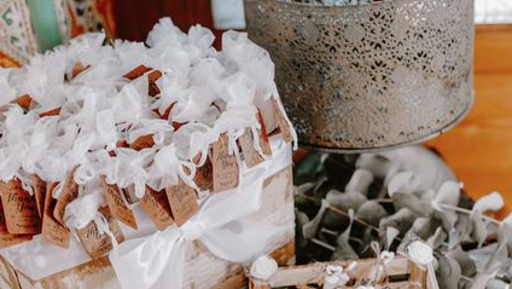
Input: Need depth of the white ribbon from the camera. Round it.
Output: 119 centimetres
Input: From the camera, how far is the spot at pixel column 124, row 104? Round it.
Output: 117 centimetres
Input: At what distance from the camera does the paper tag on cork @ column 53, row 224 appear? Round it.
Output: 111 centimetres
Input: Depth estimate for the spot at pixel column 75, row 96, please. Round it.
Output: 120 centimetres
